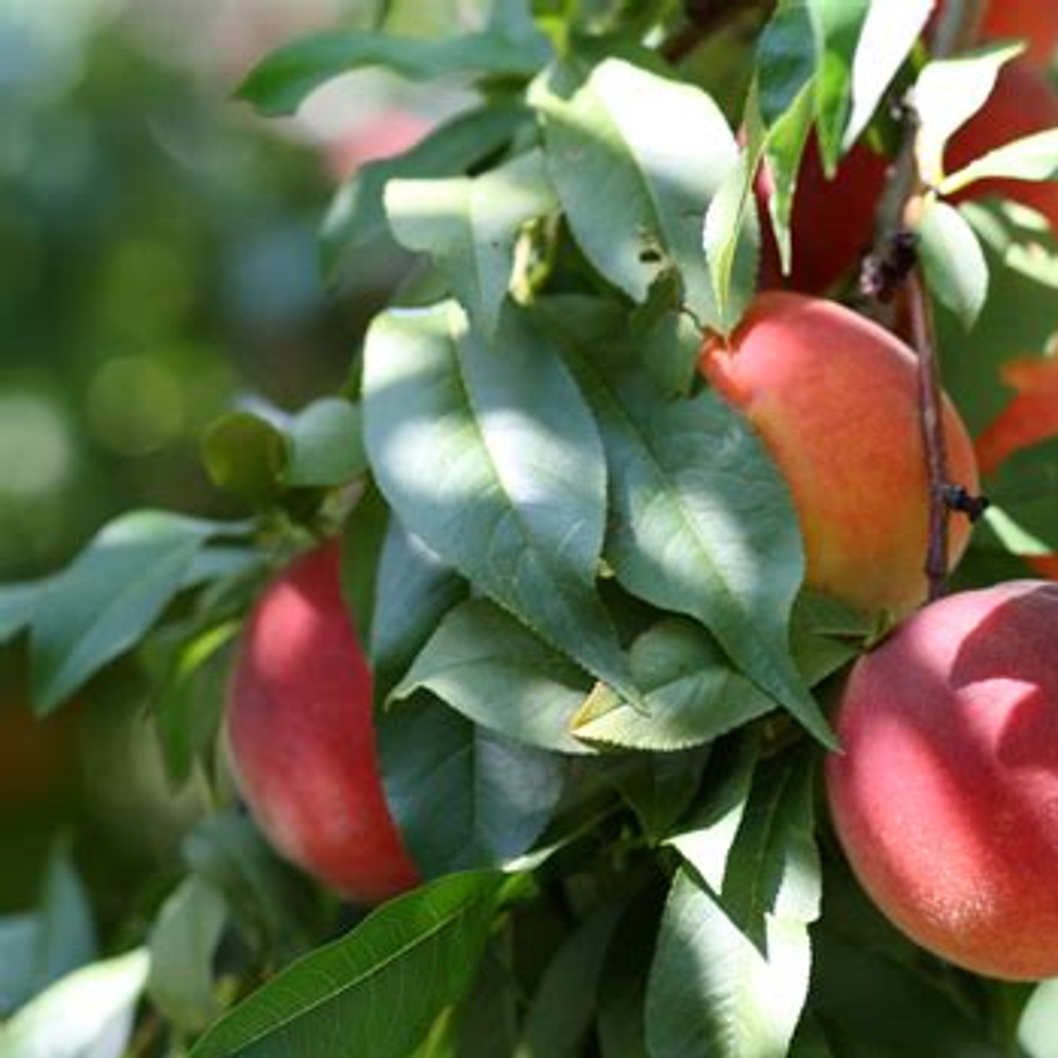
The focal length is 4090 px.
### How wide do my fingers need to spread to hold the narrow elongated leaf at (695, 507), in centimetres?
3.3 cm

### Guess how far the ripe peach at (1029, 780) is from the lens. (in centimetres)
70.1 cm

